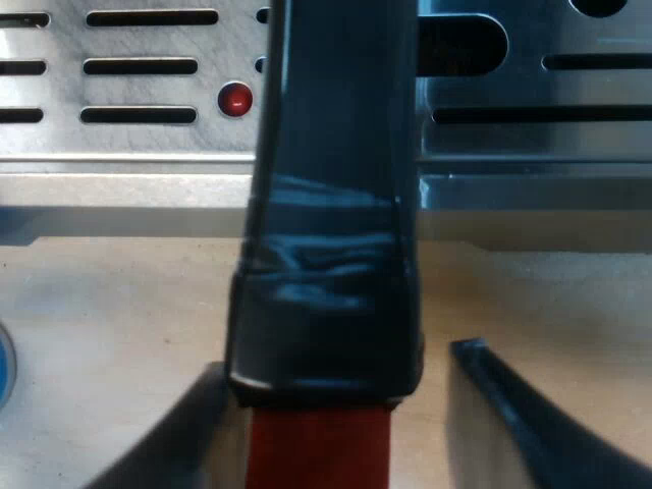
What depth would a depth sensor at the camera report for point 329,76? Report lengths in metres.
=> ~0.097 m
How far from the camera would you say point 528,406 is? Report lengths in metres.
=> ~0.094 m
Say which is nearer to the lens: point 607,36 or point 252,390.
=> point 252,390
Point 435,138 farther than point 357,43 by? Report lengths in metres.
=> ~0.091 m
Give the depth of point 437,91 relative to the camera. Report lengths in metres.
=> ~0.191 m
